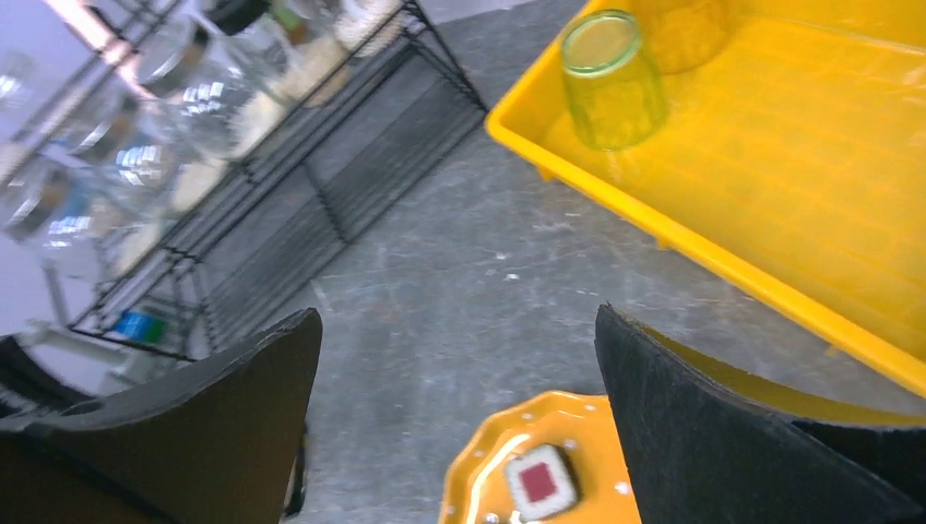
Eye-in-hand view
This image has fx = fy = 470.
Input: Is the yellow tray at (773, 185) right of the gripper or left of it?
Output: Right.
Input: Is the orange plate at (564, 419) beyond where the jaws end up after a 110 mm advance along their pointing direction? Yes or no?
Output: No.
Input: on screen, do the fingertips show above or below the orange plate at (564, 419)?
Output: Above.
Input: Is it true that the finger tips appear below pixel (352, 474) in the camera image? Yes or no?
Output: No.
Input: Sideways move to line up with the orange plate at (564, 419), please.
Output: Right: 77 mm.
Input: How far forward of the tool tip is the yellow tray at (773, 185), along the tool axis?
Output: 185 mm.
